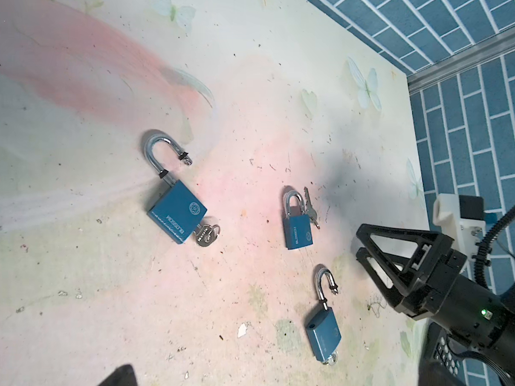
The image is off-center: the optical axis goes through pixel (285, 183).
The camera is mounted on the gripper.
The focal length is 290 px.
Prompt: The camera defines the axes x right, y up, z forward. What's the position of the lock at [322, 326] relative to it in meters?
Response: (0.054, -0.127, 0.332)

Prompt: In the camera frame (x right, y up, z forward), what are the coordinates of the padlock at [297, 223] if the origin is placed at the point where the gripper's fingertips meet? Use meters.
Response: (0.025, 0.035, 0.235)

